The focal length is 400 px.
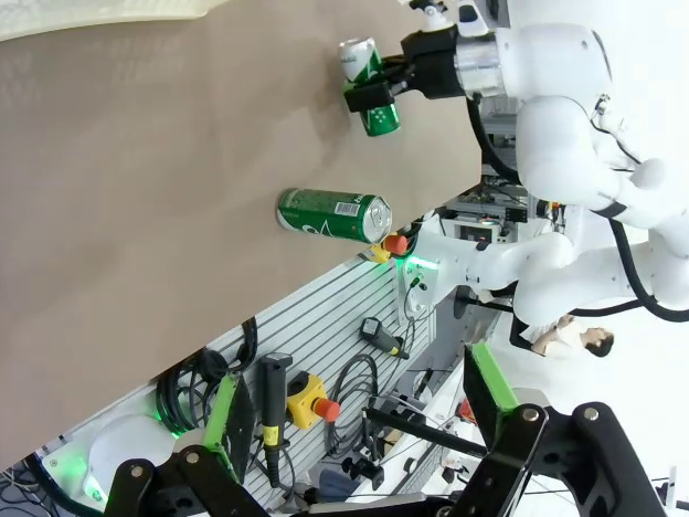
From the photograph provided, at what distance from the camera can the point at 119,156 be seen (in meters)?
0.313

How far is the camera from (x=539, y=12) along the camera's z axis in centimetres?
324.9

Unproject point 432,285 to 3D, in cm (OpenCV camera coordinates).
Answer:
(22.0, 6.8, 98.7)

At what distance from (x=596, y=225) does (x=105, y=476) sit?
116.01 inches

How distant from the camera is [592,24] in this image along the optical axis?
2968 millimetres

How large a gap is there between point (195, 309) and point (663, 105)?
4388 millimetres

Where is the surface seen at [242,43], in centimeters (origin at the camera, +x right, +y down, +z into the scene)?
(-11.3, -23.7, 39.0)

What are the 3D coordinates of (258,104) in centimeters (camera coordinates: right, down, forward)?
(-9.7, -17.5, 42.6)

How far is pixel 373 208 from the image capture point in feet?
1.339

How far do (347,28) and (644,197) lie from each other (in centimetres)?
45.9

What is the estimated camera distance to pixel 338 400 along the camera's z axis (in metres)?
0.872

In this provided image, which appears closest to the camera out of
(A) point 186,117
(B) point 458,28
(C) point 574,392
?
(A) point 186,117

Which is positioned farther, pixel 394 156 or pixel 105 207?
pixel 394 156

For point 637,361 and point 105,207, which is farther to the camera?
point 637,361

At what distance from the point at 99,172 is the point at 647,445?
3.616 metres

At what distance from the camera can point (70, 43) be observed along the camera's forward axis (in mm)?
247

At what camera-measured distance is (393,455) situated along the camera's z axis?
954mm

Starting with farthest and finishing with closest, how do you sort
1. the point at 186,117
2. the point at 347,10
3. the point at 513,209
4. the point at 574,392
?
the point at 574,392 > the point at 513,209 > the point at 347,10 > the point at 186,117

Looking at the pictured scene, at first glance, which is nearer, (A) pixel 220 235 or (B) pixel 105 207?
(B) pixel 105 207

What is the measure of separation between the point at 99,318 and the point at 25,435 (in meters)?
0.141

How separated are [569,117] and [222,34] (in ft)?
1.268

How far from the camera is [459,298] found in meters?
3.403

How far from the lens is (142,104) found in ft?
1.046
